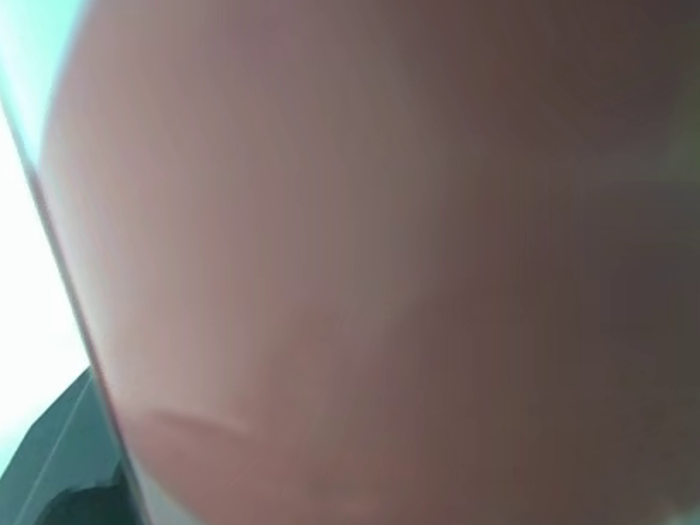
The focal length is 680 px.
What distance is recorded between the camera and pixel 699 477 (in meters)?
0.061

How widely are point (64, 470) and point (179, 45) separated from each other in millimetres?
41

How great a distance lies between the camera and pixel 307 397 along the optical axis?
0.203 feet

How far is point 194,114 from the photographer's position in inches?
2.12

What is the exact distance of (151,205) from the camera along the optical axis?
0.192 ft

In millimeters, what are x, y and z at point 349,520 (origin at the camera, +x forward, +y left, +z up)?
(66, 0, -25)

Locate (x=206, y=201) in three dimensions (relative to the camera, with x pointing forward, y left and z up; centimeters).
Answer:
(5.7, 1.2, 0.5)

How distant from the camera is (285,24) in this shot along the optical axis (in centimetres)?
4.9

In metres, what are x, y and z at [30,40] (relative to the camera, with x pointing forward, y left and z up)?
(0.056, 0.026, 0.018)

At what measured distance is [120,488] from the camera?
0.065 meters

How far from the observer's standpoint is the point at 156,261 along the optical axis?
0.199 ft

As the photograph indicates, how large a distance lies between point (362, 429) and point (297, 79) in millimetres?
31

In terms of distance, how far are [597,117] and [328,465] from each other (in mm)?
39

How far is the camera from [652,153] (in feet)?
0.159

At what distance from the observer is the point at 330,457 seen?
6.4cm

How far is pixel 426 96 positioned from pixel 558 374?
26 mm

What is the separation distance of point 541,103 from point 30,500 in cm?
5.6
